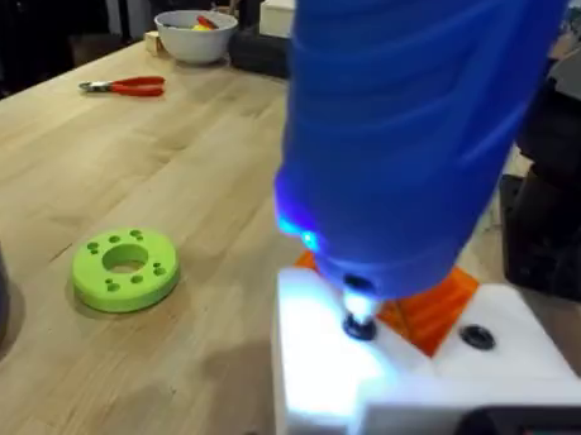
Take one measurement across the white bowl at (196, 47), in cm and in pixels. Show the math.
Physical span ≈ 12.2 cm
Edge pixels: (161, 37), (229, 37)
Span in pixels = 229 - 161 = 68 px
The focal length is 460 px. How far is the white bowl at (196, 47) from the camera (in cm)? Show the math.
Distance from the camera = focal length × physical span / span in pixels = 460 × 12.2 / 68 = 82.5 cm
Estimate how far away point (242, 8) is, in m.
0.95
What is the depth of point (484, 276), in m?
0.42
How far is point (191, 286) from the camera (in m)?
0.39
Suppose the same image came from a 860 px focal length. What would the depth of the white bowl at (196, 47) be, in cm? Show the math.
Distance from the camera = focal length × physical span / span in pixels = 860 × 12.2 / 68 = 154.3 cm
